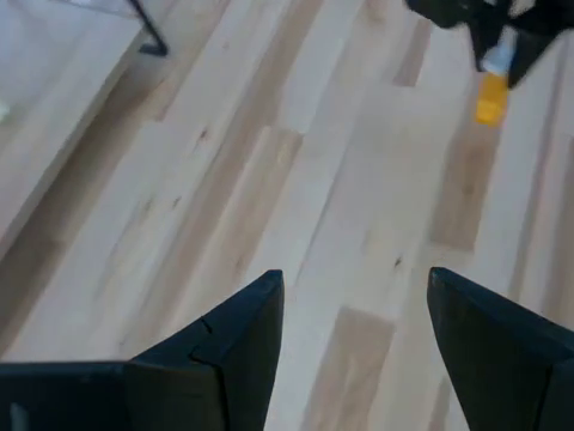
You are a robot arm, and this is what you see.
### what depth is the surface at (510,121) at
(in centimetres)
35.2

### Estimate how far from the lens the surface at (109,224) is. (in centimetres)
39.2

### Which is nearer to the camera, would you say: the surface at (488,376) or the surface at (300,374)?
surface at (488,376)

